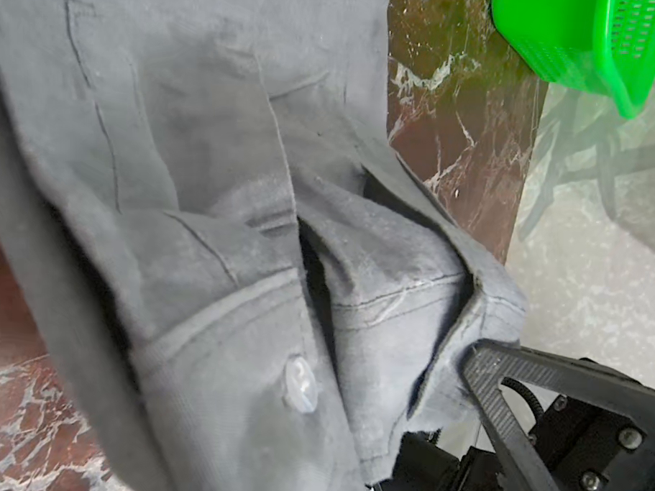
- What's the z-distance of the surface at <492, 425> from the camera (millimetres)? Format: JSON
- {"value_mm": 201}
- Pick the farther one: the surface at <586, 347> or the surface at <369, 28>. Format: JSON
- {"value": "surface at <586, 347>"}
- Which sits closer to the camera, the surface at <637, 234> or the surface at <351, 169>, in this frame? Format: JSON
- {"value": "surface at <351, 169>"}
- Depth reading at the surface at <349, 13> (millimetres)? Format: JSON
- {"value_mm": 280}
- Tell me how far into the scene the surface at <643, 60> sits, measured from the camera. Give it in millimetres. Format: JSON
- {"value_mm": 545}
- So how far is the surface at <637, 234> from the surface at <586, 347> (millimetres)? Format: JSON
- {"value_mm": 139}
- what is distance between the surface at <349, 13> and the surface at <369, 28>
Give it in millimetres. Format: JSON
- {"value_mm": 21}
